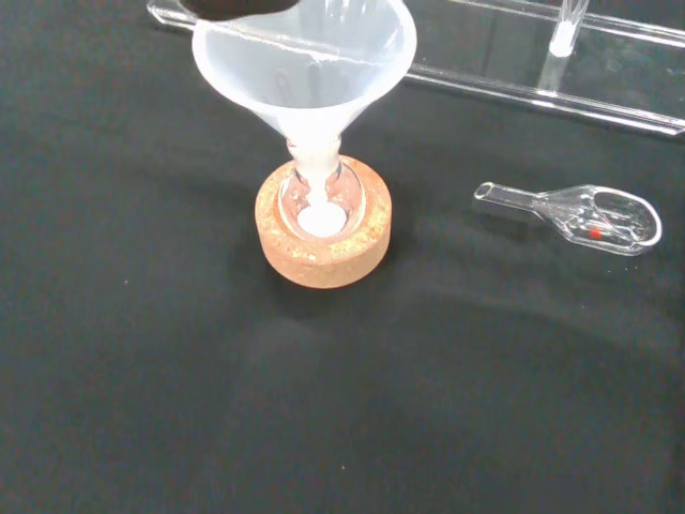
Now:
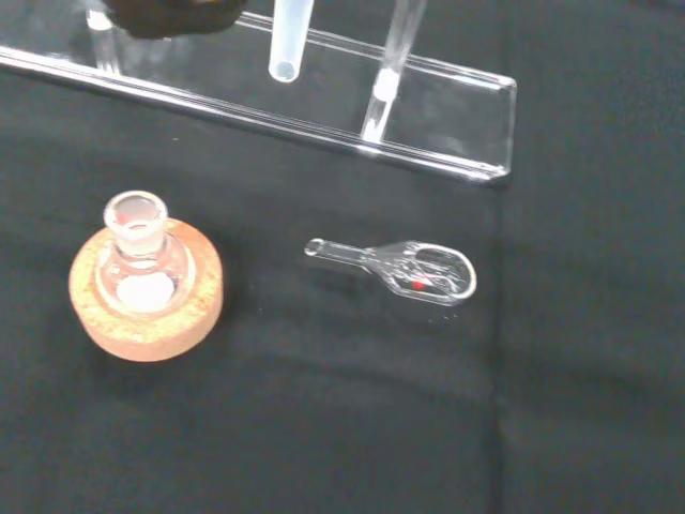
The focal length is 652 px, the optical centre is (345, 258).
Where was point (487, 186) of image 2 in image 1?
[673, 140]
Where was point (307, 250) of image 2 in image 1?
[477, 193]
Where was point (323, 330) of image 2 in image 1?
[491, 272]
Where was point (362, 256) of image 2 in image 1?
[534, 200]
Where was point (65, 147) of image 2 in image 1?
hidden
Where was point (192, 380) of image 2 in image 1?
[359, 308]
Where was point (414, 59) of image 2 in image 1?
[592, 18]
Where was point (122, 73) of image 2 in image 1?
[303, 37]
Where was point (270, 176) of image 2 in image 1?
[439, 127]
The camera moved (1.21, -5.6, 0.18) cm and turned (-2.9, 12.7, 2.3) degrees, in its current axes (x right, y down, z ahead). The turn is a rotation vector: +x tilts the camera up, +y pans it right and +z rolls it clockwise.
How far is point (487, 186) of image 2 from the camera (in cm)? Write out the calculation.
Same point in image 1: (673, 140)
Lens distortion: small
Corrected for the turn = (673, 140) rotated by (2.9, -12.7, -2.3) degrees = (505, 107)
Shift in y = 107 - 186 = -79 px
Pixels from centre = 107 - 258 = -151 px
Depth = (focal length * move down - pixels from centre * move ahead) / shift = (652 * (-5.6) - (-151) * 0.18) / (-79) = (-3651.2 - (-27.18)) / (-79) = -3624.02 / (-79) = 45.9 cm
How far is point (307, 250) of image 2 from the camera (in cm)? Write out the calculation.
Same point in image 1: (477, 193)
Lens distortion: small
Corrected for the turn = (477, 193) rotated by (2.9, -12.7, -2.3) degrees = (328, 159)
Shift in y = 159 - 250 = -91 px
Pixels from centre = 159 - 258 = -99 px
Depth = (focal length * move down - pixels from centre * move ahead) / shift = (652 * (-5.6) - (-99) * 0.18) / (-91) = (-3651.2 - (-17.82)) / (-91) = -3633.38 / (-91) = 39.9 cm
